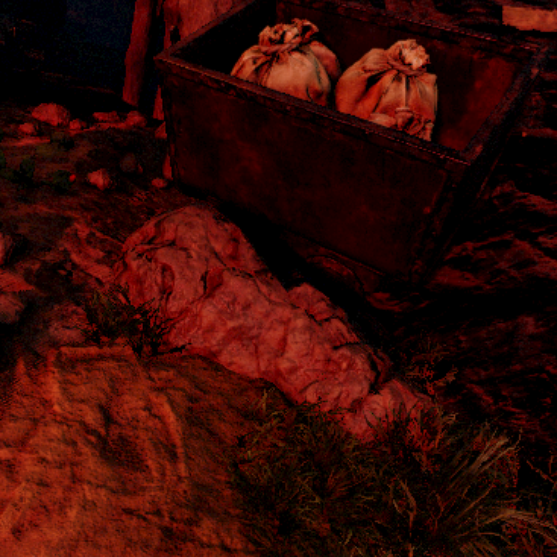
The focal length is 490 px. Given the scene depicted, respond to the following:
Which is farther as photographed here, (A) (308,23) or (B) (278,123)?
(A) (308,23)

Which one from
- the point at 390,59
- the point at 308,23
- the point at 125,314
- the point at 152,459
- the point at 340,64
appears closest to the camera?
the point at 152,459

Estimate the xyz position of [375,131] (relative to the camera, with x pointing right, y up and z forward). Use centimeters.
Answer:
(35, 55, 198)

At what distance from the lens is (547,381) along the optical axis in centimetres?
215

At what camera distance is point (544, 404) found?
2111 millimetres

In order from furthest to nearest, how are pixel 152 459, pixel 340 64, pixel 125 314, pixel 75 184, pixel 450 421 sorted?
pixel 75 184 > pixel 340 64 > pixel 125 314 > pixel 450 421 > pixel 152 459

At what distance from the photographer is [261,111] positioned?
221cm

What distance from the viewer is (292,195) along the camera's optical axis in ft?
7.92

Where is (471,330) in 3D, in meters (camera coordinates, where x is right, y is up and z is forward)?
(0.92, -0.26, 2.47)

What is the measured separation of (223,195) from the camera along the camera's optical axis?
8.81ft

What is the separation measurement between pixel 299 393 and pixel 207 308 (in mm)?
565

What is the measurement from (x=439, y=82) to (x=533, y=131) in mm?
818

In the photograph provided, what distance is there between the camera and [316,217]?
242 centimetres

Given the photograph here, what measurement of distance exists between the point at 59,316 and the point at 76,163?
1.84 metres

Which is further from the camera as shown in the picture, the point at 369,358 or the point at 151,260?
the point at 151,260

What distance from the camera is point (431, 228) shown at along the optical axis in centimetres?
210

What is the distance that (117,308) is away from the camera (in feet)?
7.57

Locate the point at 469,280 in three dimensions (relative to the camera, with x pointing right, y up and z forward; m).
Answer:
(0.97, -0.02, 2.68)

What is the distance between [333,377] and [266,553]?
0.87 metres

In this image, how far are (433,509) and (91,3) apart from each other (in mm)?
24404

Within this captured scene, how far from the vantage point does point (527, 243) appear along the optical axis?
2.68m

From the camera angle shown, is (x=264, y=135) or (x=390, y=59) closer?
(x=264, y=135)

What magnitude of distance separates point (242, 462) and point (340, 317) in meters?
0.89
